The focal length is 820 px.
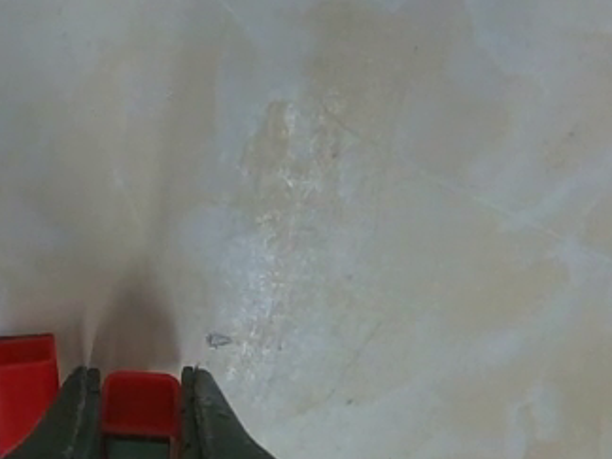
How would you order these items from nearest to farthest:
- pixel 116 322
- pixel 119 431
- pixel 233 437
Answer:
pixel 233 437, pixel 119 431, pixel 116 322

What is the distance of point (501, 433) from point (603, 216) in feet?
0.166

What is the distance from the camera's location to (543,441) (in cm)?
19.1

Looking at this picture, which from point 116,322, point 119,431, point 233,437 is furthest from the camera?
point 116,322

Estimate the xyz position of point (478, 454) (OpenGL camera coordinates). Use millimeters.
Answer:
(37, -50, -187)

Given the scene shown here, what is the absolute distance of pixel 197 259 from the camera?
0.493ft

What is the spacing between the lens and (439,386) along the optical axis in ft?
0.582

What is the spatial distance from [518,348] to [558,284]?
0.61 inches

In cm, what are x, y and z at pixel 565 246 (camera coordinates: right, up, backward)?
(5.0, -0.4, -17.6)

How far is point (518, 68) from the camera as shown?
15.9 cm

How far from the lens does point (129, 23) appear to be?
13.3cm

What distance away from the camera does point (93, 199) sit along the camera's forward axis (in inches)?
5.52

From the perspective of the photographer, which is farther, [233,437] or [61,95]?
[61,95]

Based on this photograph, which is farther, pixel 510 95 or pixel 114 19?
pixel 510 95

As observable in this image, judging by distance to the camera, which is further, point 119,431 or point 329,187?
point 329,187

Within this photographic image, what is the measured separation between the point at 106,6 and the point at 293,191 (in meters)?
0.047

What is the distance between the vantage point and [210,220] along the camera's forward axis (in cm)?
14.9

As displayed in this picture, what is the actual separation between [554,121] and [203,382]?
83 mm

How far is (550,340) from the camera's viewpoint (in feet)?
0.598

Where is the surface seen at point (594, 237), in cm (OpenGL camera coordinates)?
(5.6, -0.2, -17.7)

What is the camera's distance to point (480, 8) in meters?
0.153

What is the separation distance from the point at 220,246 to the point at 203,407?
0.040 m

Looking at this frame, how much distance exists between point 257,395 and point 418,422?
3.7cm
